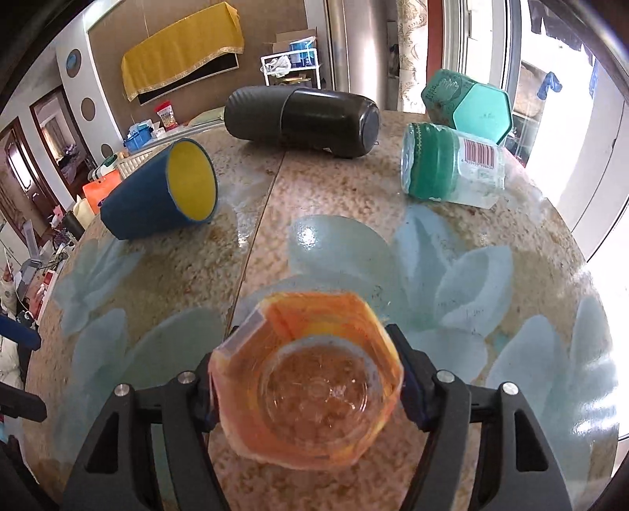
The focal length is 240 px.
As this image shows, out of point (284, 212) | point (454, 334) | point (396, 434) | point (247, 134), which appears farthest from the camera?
point (247, 134)

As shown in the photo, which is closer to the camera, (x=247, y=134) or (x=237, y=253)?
(x=237, y=253)

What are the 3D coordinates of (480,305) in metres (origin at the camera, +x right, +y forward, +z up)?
(0.106, 0.125, -0.025)

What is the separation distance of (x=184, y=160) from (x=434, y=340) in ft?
0.744

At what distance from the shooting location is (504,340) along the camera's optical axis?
0.108 meters

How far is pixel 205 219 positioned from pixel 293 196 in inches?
3.19

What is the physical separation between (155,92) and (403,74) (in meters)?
1.963

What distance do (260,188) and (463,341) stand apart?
0.212 metres

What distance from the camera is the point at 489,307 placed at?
0.123 metres

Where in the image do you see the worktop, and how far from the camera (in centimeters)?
(354, 204), 19.2 centimeters

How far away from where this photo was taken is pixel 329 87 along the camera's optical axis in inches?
48.70

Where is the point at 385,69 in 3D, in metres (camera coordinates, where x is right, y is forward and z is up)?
(0.422, 1.026, 1.176)

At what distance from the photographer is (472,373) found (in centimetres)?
10.2

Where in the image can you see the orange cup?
[310, 377]

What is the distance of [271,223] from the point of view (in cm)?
18.9

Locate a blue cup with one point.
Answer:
(157, 200)

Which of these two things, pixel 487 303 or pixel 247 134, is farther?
pixel 247 134

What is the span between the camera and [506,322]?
115mm

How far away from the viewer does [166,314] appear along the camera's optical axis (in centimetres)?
14.8

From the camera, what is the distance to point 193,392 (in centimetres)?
6.8
